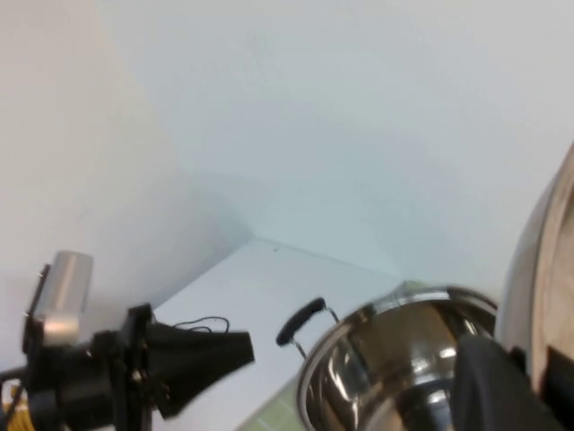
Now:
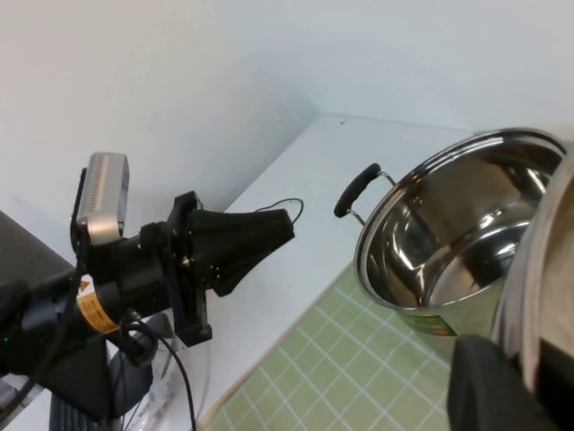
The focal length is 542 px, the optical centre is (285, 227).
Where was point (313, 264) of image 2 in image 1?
[235, 390]
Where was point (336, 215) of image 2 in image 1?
[278, 342]
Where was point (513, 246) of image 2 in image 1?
[444, 397]
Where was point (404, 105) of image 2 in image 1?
[339, 242]
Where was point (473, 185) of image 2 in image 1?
[412, 329]
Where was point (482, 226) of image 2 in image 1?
[416, 369]
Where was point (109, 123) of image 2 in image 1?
[35, 214]
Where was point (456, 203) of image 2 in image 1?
[394, 344]
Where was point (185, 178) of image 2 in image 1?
[102, 281]
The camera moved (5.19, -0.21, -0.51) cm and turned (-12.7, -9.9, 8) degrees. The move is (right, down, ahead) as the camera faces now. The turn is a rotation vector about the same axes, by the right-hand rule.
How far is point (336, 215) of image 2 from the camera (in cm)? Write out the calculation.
In image 1: (278, 342)
Lens distortion: small
Corrected for the turn = (278, 342) rotated by (12.7, 9.9, -8) degrees = (379, 214)
Parallax in x = 379 - 336 = 43 px
Pixels from centre = 379 - 285 = 94 px
Depth = (focal length × move right - pixels from centre × move ahead) / parallax = (542 × 5.19 - 94 × (-0.51)) / 43 = (2812.98 - (-47.94)) / 43 = 2860.92 / 43 = 66.5 cm
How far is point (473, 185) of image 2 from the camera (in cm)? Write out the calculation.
In image 1: (412, 329)
Lens distortion: small
Corrected for the turn = (412, 329) rotated by (12.7, 9.9, -8) degrees = (519, 184)
Parallax in x = 519 - 473 = 46 px
Pixels from centre = 519 - 285 = 234 px
Depth = (focal length × move right - pixels from centre × move ahead) / parallax = (542 × 5.19 - 234 × (-0.51)) / 46 = (2812.98 - (-119.34)) / 46 = 2932.32 / 46 = 63.7 cm
